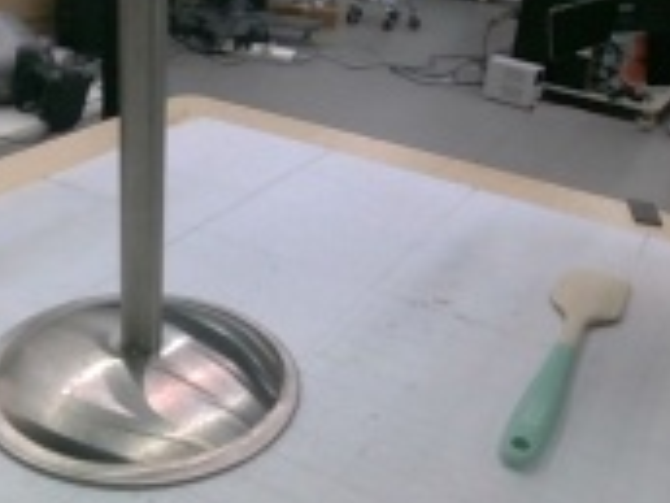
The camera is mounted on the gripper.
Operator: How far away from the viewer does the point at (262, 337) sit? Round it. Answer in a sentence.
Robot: The point at (262, 337) lies at roughly 43 cm from the camera.
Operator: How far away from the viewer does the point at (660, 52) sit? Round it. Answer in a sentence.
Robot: The point at (660, 52) lies at roughly 42 cm from the camera.
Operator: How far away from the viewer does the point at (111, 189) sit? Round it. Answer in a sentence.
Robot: The point at (111, 189) lies at roughly 61 cm from the camera.
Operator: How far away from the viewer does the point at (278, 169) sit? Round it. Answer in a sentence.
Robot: The point at (278, 169) lies at roughly 68 cm from the camera.
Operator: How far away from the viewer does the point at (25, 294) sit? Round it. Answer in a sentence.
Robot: The point at (25, 294) lies at roughly 46 cm from the camera.
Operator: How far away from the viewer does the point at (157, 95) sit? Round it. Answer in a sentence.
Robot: The point at (157, 95) lies at roughly 34 cm from the camera.
